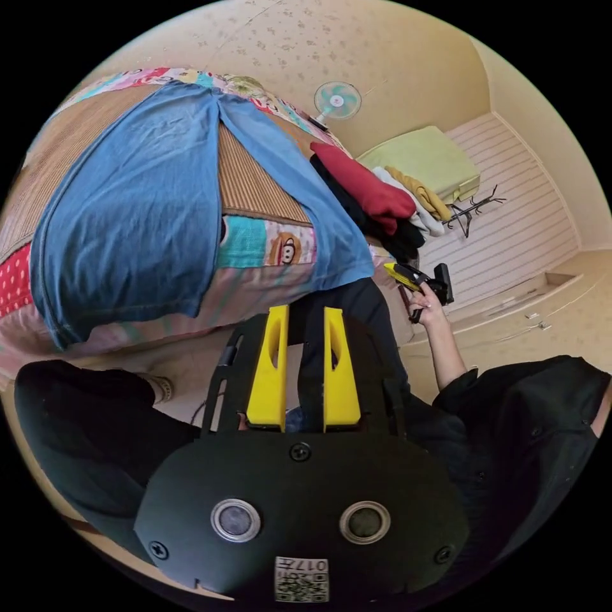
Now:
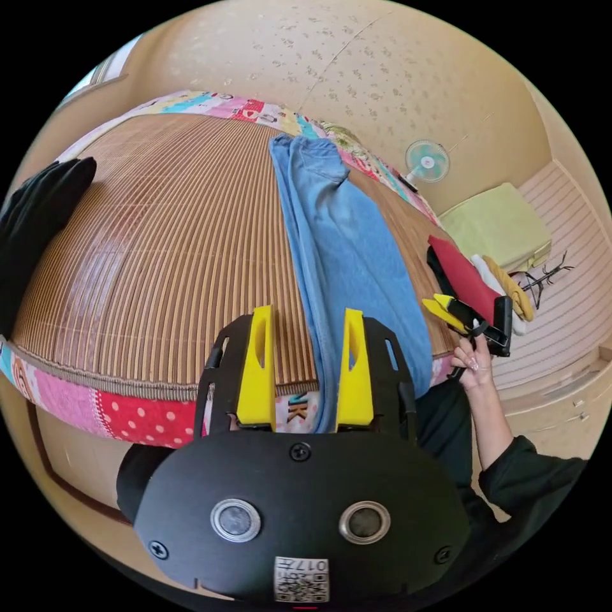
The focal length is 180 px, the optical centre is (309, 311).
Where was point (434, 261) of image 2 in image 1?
[317, 164]
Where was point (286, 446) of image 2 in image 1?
on the gripper
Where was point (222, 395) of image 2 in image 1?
on the gripper
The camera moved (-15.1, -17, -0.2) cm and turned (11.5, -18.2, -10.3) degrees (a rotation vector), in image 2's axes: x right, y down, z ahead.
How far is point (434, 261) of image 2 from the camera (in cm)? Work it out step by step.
Same point in image 1: (317, 164)
Lens distortion: too large to triangulate
Depth by eye ≈ 47.1 cm
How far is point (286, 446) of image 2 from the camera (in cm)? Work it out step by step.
Same point in image 1: it moves with the camera, so can't triangulate
Depth by eye ≈ 4.7 cm
